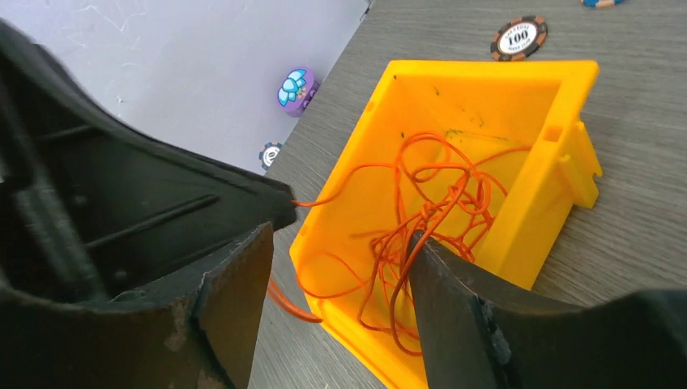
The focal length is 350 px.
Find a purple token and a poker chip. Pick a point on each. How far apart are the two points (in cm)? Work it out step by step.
Purple token: at (294, 88), depth ≈ 44.9 cm
Poker chip: at (518, 36), depth ≈ 26.1 cm
Gap across the image ≈ 19.7 cm
Depth gap = 44.9 - 26.1 = 18.8 cm
Total distance = √(gap across the image² + depth gap²) = √(19.7² + 18.8²) = 27.2 cm
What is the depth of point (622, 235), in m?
0.176
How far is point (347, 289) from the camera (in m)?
0.247
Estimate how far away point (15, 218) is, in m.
0.106
